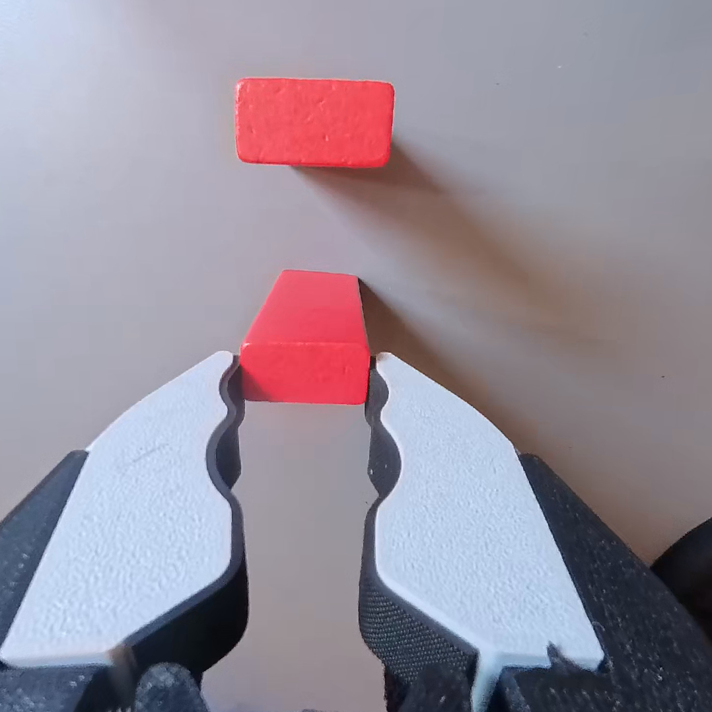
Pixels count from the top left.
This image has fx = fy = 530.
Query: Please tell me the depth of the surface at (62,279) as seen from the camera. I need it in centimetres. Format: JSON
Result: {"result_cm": 20.0}
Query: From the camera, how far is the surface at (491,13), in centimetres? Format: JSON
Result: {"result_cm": 18.1}
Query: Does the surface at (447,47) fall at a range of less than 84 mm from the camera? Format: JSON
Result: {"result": false}
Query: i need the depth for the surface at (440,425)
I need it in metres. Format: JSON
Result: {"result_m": 0.102}
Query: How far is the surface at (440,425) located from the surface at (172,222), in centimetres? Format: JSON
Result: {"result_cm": 14.1}
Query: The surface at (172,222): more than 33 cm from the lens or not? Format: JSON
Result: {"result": false}
